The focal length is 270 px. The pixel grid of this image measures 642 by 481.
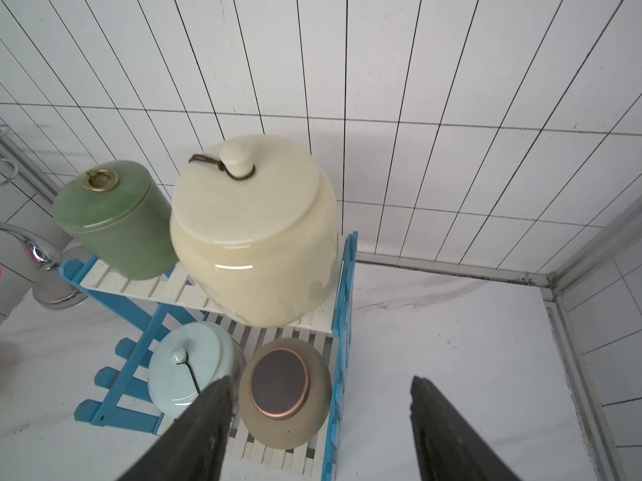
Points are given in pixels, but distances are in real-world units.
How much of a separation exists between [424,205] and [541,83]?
0.23 m

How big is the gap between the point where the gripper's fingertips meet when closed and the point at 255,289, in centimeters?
9.8

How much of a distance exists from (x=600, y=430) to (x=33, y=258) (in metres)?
1.09

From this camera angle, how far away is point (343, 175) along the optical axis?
1.600ft

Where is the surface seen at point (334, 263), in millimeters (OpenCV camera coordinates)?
(11, 18, 229)

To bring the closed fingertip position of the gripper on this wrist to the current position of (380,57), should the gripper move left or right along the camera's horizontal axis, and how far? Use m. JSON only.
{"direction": "right", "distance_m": 0.073}

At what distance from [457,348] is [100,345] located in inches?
27.13

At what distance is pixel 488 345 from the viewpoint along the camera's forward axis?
0.49m

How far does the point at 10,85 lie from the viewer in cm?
47.1

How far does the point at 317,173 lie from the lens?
0.18 m

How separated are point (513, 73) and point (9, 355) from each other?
963 mm

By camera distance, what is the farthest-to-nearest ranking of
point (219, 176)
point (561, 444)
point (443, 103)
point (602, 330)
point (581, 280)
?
point (581, 280)
point (602, 330)
point (561, 444)
point (443, 103)
point (219, 176)

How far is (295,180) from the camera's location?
0.574 feet

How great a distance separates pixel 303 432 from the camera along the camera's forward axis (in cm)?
32.0

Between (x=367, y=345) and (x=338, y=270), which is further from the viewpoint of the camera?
(x=367, y=345)

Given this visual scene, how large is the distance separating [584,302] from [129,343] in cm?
78.7

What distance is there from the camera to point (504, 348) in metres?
0.49

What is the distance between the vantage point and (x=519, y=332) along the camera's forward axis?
1.646 feet

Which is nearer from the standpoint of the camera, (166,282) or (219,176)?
(219,176)

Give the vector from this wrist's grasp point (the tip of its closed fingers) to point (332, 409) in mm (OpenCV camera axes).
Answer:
(12, 133, 219)

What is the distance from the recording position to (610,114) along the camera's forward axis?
333 mm

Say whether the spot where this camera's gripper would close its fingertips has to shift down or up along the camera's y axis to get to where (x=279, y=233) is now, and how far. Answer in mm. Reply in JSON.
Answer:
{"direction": "up", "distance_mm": 55}

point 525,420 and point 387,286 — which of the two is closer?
point 525,420

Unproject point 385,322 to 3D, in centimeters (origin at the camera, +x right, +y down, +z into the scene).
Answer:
(12.5, 14.9, 52.8)

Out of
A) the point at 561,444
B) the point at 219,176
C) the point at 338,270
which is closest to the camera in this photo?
the point at 219,176

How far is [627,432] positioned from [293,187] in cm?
63.1

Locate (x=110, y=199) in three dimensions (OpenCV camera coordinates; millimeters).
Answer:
(-175, -32, 223)
